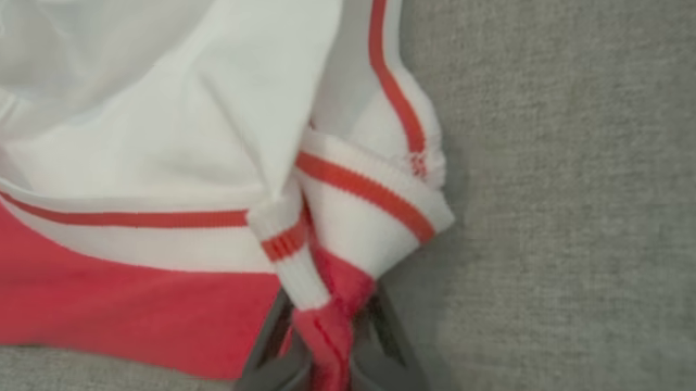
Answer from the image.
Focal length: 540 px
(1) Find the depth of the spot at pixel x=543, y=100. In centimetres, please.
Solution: 11.4
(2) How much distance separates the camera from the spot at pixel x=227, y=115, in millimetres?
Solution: 117
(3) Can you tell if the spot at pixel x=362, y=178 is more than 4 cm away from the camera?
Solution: Yes
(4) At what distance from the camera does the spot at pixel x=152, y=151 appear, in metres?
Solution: 0.129
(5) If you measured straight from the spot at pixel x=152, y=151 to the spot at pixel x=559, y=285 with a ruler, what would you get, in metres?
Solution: 0.095
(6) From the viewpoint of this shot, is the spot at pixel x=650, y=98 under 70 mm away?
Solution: No
